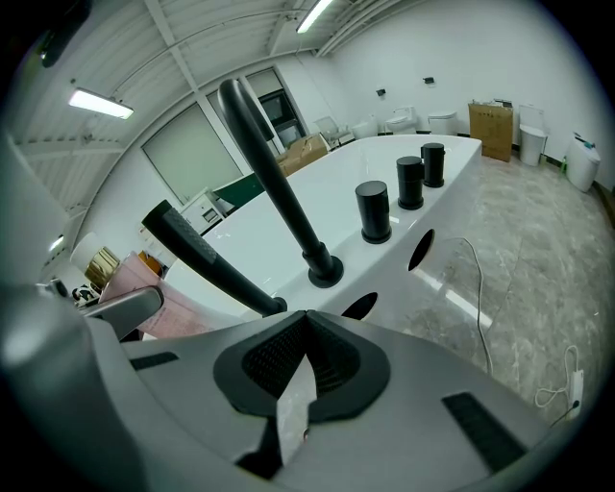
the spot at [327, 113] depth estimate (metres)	2.91
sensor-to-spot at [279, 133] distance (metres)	2.96
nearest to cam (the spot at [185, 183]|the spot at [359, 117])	spot at [185, 183]
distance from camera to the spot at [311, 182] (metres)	0.82
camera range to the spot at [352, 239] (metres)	0.24
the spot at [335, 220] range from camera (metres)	0.93
